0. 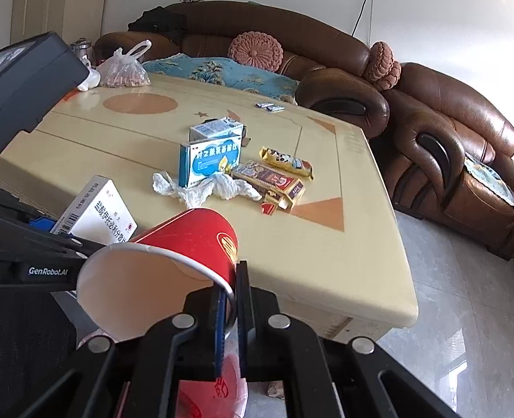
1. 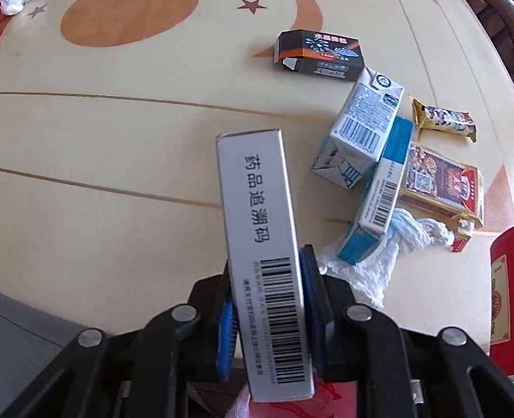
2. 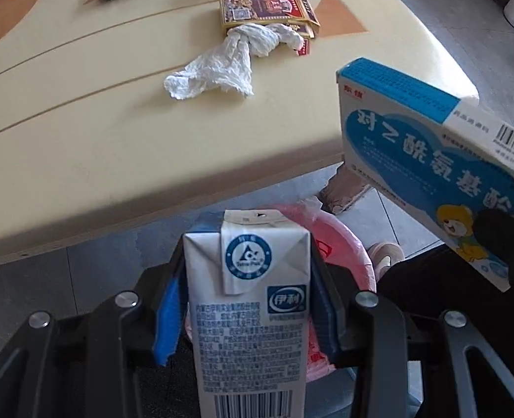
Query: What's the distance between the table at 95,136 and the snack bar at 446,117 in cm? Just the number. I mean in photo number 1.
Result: 35.7
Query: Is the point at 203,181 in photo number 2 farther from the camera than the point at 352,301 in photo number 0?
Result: no
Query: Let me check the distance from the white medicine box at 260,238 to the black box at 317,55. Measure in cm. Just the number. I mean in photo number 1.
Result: 26.7
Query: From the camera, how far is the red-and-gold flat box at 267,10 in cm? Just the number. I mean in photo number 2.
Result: 26.4
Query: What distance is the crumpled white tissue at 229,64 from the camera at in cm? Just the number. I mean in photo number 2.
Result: 24.4
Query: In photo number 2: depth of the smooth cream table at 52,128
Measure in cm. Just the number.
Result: 23.2
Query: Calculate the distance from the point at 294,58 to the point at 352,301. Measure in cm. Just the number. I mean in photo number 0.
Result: 176.9
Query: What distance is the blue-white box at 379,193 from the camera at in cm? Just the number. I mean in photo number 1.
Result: 19.4
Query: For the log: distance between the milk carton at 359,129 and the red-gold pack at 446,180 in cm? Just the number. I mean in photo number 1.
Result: 11.7
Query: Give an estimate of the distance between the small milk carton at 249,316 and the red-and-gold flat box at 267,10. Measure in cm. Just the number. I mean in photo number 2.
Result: 29.2
